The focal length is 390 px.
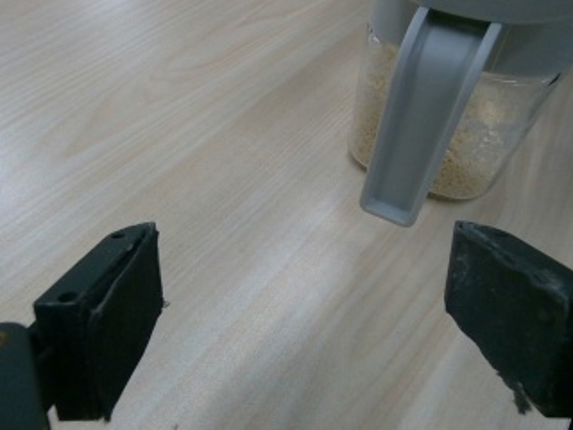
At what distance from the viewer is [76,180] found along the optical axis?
7.59 inches

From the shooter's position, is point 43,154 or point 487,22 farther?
point 43,154

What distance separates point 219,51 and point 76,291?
23.2 centimetres

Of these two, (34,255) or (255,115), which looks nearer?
(34,255)

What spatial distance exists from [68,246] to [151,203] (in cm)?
4.0

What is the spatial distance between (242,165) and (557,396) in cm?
15.9

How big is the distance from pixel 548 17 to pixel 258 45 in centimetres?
19.5

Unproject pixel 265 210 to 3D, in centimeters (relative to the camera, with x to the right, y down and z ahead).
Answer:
(-1.0, -0.2, 18.2)

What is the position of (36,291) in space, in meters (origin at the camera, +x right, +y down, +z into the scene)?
(-0.103, 0.032, 0.157)

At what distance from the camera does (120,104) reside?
228 millimetres

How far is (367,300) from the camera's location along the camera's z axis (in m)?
0.156

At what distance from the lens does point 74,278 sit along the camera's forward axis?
0.070m

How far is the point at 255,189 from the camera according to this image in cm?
19.0

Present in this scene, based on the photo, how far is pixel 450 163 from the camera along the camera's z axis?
16.8cm

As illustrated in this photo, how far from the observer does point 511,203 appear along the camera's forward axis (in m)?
0.185

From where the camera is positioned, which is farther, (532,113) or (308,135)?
(308,135)

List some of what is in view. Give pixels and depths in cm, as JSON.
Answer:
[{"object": "jar", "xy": [466, 135], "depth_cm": 15.5}]

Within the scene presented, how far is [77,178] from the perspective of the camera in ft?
0.635
